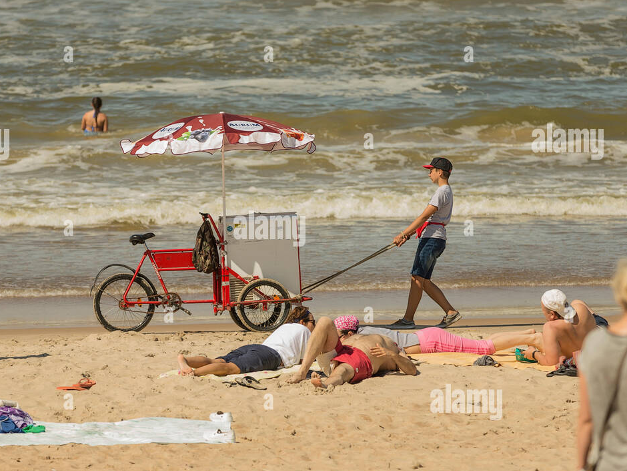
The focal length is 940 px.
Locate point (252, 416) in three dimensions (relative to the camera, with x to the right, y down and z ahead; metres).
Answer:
(-0.45, 1.33, 6.91)

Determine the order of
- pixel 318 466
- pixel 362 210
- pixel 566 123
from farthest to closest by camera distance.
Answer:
pixel 566 123
pixel 362 210
pixel 318 466

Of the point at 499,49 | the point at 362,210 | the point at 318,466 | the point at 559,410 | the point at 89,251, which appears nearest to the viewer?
the point at 318,466

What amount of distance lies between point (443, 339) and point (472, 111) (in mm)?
14334

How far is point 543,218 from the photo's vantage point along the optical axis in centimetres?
1533

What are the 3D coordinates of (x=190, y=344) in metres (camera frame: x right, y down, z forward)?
(-1.18, 1.04, 8.95)

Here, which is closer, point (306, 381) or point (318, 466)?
point (318, 466)

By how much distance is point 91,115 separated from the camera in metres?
20.3

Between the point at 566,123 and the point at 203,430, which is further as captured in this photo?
the point at 566,123

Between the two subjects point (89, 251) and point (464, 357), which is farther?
point (89, 251)

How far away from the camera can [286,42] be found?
25606mm

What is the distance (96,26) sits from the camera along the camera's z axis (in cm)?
2601

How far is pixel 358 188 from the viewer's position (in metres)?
16.7

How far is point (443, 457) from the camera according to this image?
6.16 metres

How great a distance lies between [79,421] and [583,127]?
17.7m

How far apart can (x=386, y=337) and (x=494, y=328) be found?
6.20ft

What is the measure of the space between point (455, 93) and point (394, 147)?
4.43 m

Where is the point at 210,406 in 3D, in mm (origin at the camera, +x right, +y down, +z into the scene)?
(-786, 1304, 7135)

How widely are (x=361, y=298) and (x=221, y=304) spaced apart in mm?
2107

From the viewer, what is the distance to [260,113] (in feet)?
71.0

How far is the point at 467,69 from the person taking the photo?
2501 centimetres

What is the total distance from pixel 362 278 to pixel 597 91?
14.9 m

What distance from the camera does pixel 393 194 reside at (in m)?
16.0
